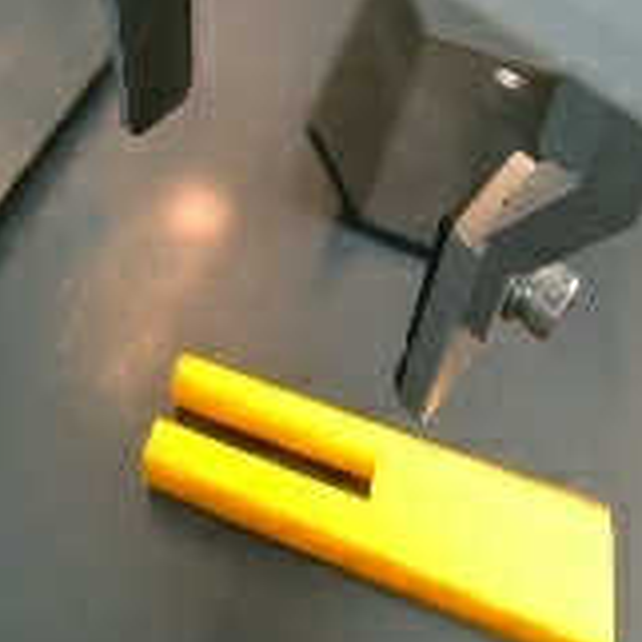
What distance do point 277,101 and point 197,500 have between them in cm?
17.9

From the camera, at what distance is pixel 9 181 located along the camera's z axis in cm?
26.6

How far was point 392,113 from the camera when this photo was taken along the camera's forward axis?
313 millimetres

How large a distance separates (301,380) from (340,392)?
16mm

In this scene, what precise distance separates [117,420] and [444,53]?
0.23 metres

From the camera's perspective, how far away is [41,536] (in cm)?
20.1

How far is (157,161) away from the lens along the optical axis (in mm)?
297

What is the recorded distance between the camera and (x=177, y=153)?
0.30m

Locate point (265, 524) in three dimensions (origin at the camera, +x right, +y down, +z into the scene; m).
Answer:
(-0.018, 0.050, 0.203)

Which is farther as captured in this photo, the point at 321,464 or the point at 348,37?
the point at 348,37

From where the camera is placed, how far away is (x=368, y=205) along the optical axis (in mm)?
284

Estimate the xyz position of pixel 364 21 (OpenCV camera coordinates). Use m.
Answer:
(0.020, -0.106, 0.303)

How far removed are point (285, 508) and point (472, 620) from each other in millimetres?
63

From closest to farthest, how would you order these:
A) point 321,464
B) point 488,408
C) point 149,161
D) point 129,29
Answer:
1. point 129,29
2. point 321,464
3. point 488,408
4. point 149,161

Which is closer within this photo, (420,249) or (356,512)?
(356,512)

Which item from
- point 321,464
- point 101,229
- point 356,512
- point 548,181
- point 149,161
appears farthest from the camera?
point 149,161

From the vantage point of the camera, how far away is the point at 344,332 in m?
0.26

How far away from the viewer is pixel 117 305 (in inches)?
9.92

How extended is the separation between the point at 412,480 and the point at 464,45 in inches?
8.83

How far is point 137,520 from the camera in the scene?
0.681 ft

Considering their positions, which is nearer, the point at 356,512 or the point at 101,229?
the point at 356,512

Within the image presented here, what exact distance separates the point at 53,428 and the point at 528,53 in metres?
0.29

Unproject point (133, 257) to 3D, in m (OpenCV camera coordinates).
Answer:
(-0.082, -0.021, 0.265)
